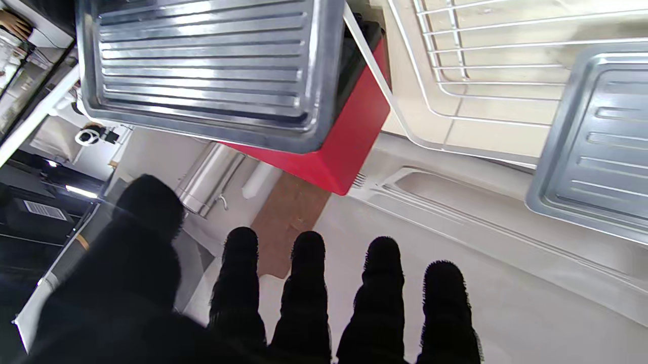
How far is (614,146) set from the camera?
0.748 feet

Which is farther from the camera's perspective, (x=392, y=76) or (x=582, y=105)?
(x=392, y=76)

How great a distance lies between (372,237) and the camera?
552 mm

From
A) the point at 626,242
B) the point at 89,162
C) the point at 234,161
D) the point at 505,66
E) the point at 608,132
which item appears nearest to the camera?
the point at 608,132

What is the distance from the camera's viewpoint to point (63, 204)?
11.357 ft

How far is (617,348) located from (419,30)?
49.8cm

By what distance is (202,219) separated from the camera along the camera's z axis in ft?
2.417

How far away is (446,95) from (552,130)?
172 millimetres

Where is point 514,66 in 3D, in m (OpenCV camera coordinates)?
(0.228, -0.137, 0.308)

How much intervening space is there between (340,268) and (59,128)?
4023 millimetres

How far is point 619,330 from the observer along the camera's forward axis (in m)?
0.372

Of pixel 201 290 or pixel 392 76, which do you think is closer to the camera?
pixel 392 76

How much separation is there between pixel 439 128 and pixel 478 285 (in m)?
0.276

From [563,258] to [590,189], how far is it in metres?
0.271

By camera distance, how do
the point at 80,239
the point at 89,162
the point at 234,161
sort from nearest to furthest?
the point at 234,161 < the point at 80,239 < the point at 89,162

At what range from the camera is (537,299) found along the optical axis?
426 millimetres

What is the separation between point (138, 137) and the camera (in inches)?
41.21

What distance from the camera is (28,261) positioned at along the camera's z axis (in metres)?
3.088

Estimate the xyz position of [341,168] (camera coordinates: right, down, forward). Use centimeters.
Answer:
(4.0, -2.7, 37.4)

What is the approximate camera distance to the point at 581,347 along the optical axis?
38.3cm

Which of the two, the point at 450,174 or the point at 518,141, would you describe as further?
the point at 450,174

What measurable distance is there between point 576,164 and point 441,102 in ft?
0.686

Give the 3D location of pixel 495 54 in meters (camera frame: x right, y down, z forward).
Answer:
(0.206, -0.150, 0.306)
